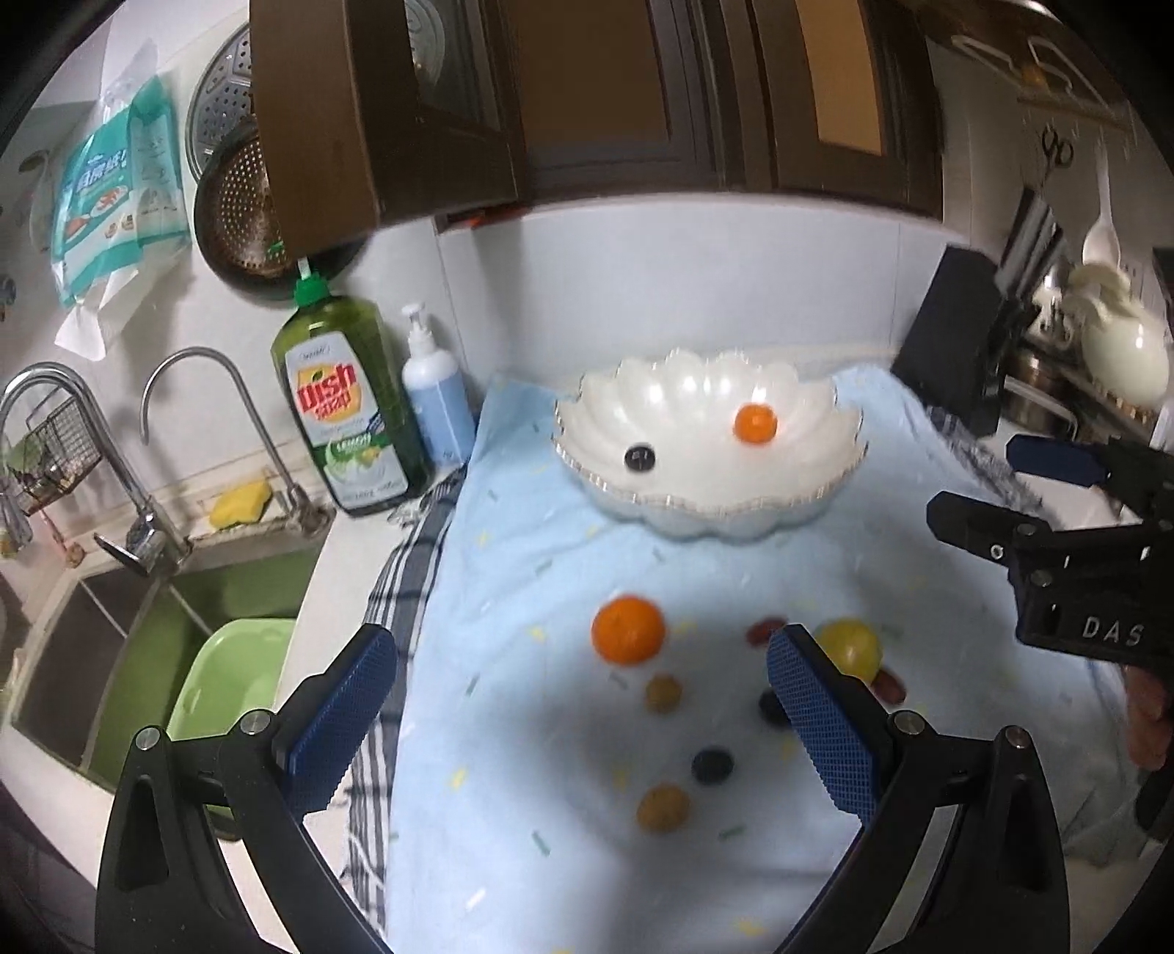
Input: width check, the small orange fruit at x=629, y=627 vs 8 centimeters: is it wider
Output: no
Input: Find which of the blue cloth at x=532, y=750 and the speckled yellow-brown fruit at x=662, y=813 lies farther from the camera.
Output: the blue cloth
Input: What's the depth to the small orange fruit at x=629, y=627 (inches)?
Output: roughly 10.2 inches
